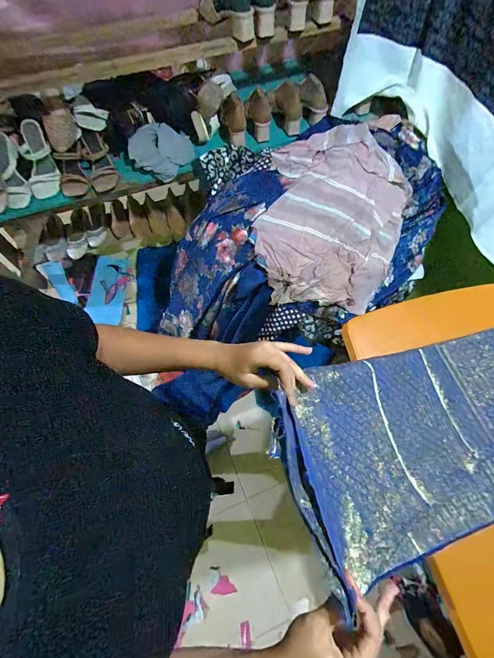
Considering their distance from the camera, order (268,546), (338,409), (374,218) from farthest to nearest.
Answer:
1. (268,546)
2. (374,218)
3. (338,409)

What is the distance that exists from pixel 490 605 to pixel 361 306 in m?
1.06

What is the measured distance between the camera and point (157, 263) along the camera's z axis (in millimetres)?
1630

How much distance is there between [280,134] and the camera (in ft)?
3.38

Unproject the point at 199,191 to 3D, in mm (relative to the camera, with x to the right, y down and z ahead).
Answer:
(-227, -659, 1438)

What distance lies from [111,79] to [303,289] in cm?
92.5

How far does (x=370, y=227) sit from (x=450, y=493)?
25.08 inches

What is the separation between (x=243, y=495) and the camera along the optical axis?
4.008ft

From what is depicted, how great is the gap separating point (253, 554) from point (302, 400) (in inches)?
41.17

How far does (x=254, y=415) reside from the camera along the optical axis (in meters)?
1.30

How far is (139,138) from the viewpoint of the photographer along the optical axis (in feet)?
3.20

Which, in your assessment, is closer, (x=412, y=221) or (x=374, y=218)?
(x=374, y=218)

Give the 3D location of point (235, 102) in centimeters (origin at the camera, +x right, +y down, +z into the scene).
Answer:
(-4.2, -83.2, 109.9)

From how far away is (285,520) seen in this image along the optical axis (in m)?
1.15

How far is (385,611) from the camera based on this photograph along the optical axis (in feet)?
1.02

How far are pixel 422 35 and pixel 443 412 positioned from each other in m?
1.17

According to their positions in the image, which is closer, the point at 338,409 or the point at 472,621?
the point at 338,409

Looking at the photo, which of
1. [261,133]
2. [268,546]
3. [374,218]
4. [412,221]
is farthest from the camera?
[268,546]

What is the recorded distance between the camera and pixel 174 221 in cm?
150.5

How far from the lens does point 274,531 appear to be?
114.9 cm

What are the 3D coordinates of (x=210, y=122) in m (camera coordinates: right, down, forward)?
(-0.129, -0.722, 1.048)

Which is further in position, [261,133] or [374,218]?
[261,133]

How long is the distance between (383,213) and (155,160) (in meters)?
0.74
